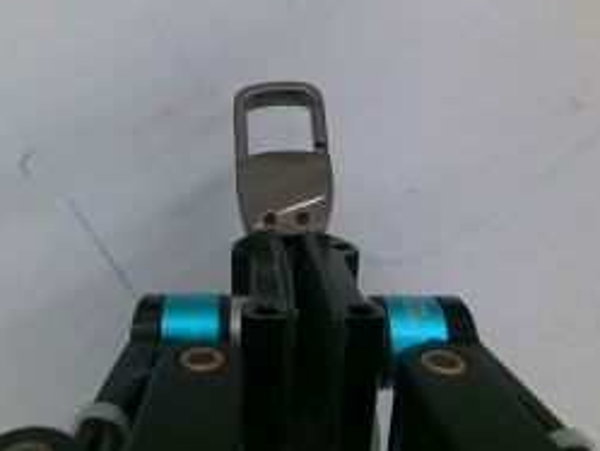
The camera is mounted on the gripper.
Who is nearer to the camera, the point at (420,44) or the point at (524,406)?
The point at (524,406), it seems.

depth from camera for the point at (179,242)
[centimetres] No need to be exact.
About 15 cm.

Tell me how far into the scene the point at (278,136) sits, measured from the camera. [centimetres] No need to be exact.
Approximately 16 cm.

